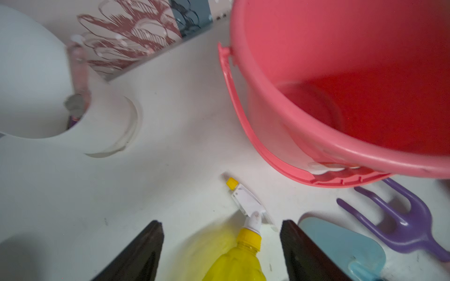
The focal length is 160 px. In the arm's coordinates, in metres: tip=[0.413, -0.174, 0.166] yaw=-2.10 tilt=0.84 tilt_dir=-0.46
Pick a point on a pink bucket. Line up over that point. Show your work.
Pink bucket: pixel (316, 136)
Where the gripper would land: (230, 211)
Error right in the image ≈ 0.054 m
Error up in the image ≈ 0.045 m
Image right, in the arm's axes = (cos(yaw), sin(yaw)) = (cos(-2.10), sin(-2.10)) = (-0.505, -0.863)
Image up, in the arm's axes = (-sin(yaw), cos(yaw)) = (0.863, -0.505)
Move = error right · image right + error up · image up = 0.054 · (-0.505, -0.863) + 0.045 · (0.863, -0.505) = (0.012, -0.069) m
Goal = tip + move = (0.413, -0.174) + (0.012, -0.069) = (0.425, -0.243) m
Length of the move = √(0.012² + (-0.069)²) = 0.070 m
Lined up already (within 0.02 m)? 0.070 ≥ 0.02, so no
